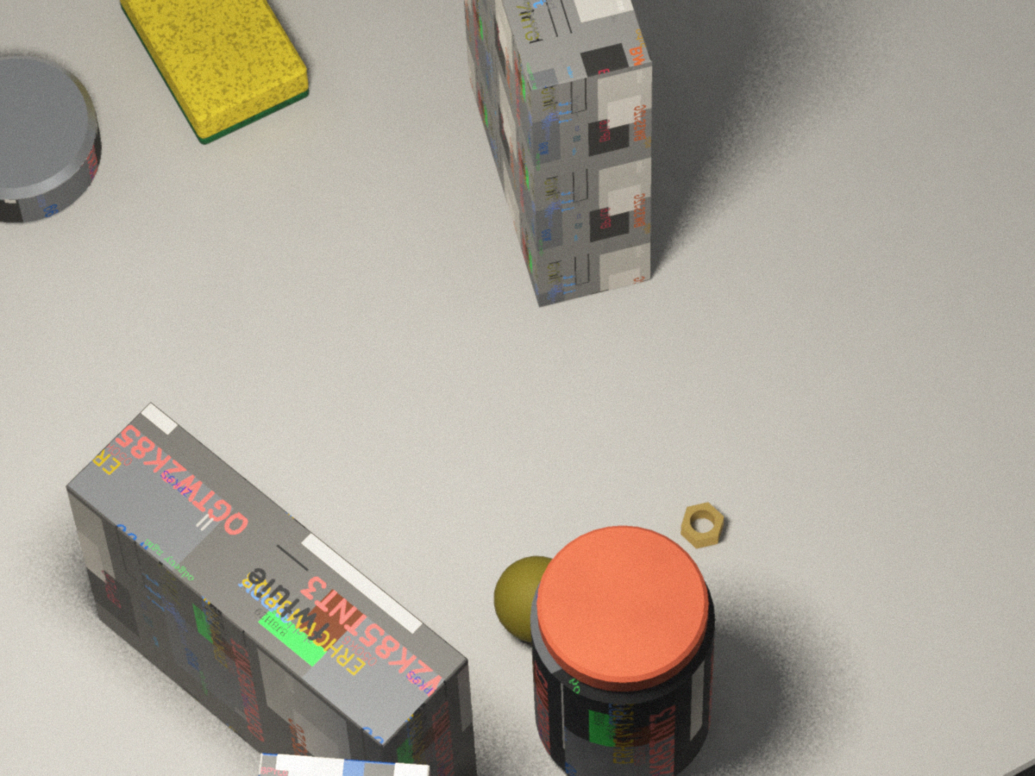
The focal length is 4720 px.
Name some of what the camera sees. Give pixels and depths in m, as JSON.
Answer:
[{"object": "jar", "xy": [623, 654], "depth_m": 2.183}]

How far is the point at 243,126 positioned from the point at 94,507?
334 mm

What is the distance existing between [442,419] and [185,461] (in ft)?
0.72

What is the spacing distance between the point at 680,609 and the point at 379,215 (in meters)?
0.35

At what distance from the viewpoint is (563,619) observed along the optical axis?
7.191ft

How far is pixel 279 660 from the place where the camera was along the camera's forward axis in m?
2.16

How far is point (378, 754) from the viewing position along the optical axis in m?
2.16

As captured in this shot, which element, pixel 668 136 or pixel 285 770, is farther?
pixel 668 136

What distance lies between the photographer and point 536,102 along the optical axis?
2.23 metres

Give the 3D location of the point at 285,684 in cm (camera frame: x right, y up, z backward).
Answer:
(-10.8, -13.7, -218.5)

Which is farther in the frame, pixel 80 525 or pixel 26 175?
pixel 26 175

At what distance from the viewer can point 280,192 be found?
2.45 m

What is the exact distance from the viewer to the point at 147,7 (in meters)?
2.47

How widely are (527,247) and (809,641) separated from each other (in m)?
0.25

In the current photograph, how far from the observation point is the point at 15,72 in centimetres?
244.7

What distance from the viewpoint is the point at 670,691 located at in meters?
2.20

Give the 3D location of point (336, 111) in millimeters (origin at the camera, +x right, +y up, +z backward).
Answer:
(-95, 145, -2473)

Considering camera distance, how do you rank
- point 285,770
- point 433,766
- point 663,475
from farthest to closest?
point 663,475 → point 433,766 → point 285,770
